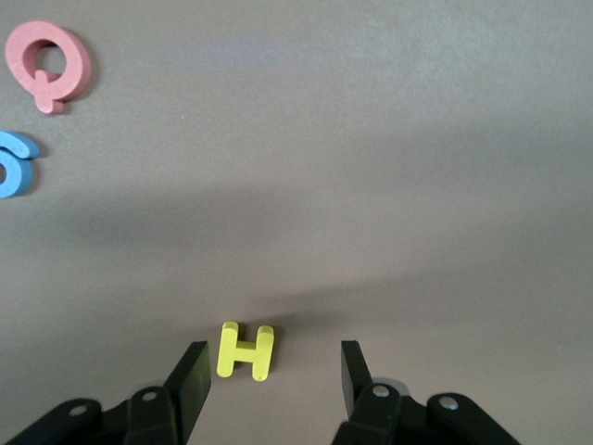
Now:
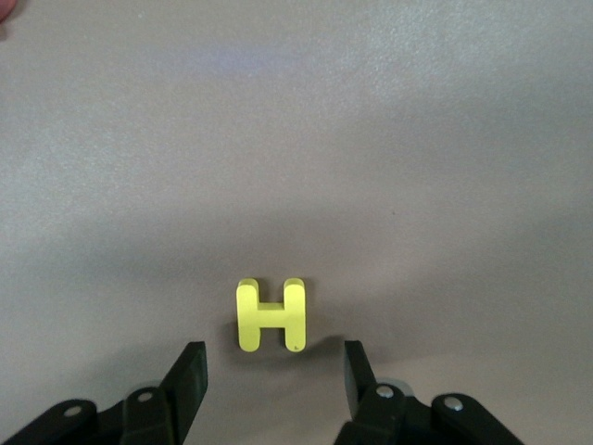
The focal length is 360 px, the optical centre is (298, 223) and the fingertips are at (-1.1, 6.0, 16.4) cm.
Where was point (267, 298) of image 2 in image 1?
[244, 337]
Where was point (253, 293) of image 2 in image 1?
[234, 334]
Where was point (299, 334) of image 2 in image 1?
[264, 367]
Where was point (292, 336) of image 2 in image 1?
[258, 369]
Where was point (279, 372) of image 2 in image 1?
[244, 398]
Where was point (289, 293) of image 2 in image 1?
[261, 338]
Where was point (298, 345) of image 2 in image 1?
[262, 376]
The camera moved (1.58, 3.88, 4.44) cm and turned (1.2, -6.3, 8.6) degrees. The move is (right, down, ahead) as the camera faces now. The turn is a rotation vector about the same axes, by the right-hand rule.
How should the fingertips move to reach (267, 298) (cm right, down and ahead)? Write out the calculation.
Same point in image 1: (244, 337)
Lens distortion: small
Corrected for the turn = (244, 337) rotated by (-1.2, 6.3, -8.6) degrees = (302, 348)
Disparity in y = 348 - 298 = 50 px
Pixels from centre = 348 - 223 = 125 px
Depth = (focal length * move down - pixels from centre * move ahead) / disparity = (360 * 3.88 - 125 * 4.44) / 50 = (1396.8 - 555) / 50 = 841.8 / 50 = 16.8 cm
Right of the camera = (x - centre x) * depth / focal length = (267 - 298) * 16.8 / 360 = -1.4 cm
Down from the camera = (y - centre y) * depth / focal length = (298 - 223) * 16.8 / 360 = 3.5 cm
Offset = (right, down, depth) - fingertips = (-1.4, 3.5, 16.8) - (-1.1, 6.0, 16.4) = (-0.3, -2.5, 0.4) cm
Would the fingertips close on that exact spot? no
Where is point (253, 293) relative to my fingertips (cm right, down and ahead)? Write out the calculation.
Same point in image 1: (234, 334)
Lens distortion: small
Corrected for the turn = (234, 334) rotated by (-1.2, 6.3, -8.6) degrees = (291, 346)
Disparity in y = 346 - 293 = 53 px
Pixels from centre = 346 - 223 = 123 px
Depth = (focal length * move down - pixels from centre * move ahead) / disparity = (360 * 3.88 - 123 * 4.44) / 53 = (1396.8 - 546.12) / 53 = 850.68 / 53 = 16.1 cm
Right of the camera = (x - centre x) * depth / focal length = (253 - 298) * 16.1 / 360 = -2.0 cm
Down from the camera = (y - centre y) * depth / focal length = (293 - 223) * 16.1 / 360 = 3.1 cm
Offset = (right, down, depth) - fingertips = (-2.0, 3.1, 16.1) - (-1.1, 6.0, 16.4) = (-0.9, -2.9, -0.3) cm
Would the fingertips close on that exact spot? no
